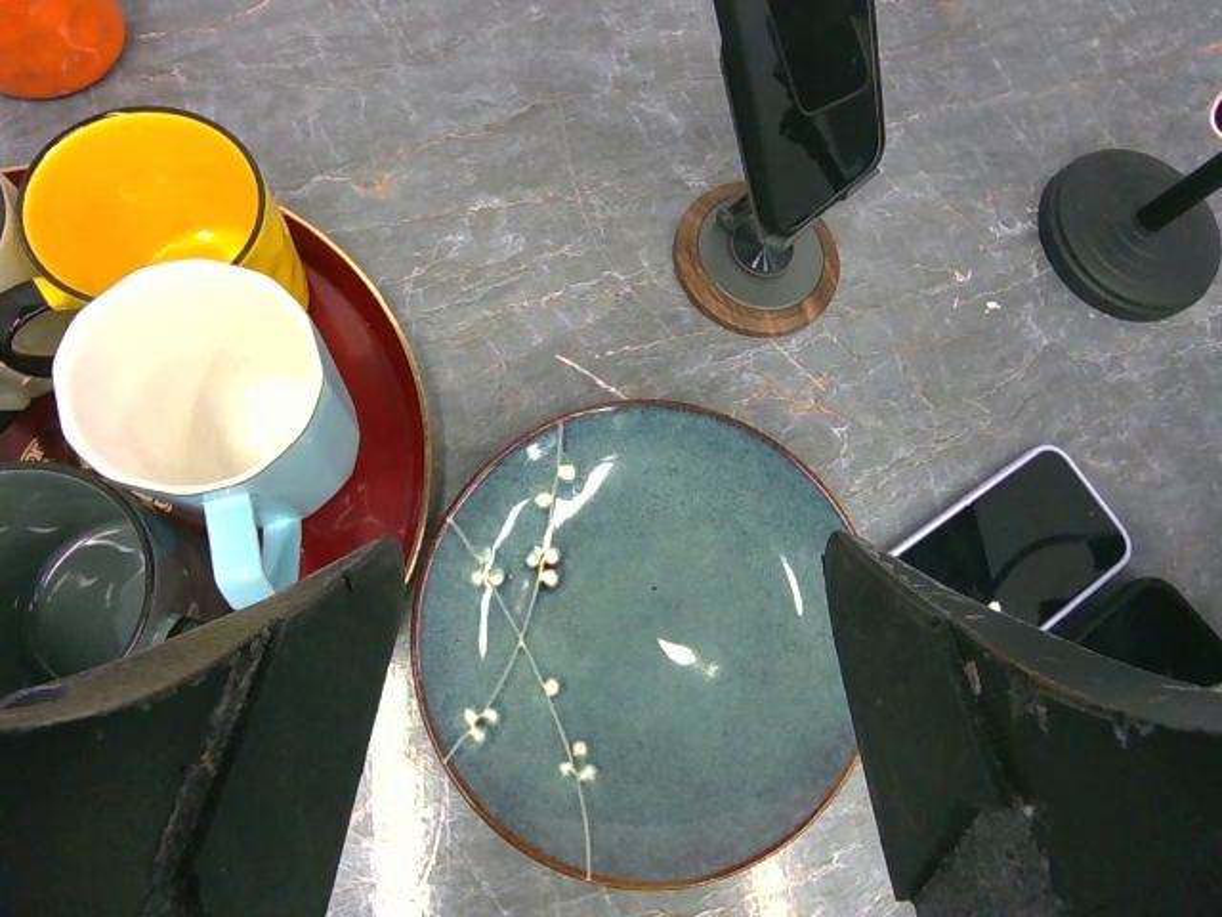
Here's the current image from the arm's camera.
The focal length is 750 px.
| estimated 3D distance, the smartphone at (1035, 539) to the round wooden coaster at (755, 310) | 0.19m |
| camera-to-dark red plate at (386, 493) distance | 0.35m |
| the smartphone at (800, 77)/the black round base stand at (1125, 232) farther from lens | The black round base stand |
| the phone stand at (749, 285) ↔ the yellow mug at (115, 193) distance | 0.29m |
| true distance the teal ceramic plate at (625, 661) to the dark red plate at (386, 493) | 0.14m |
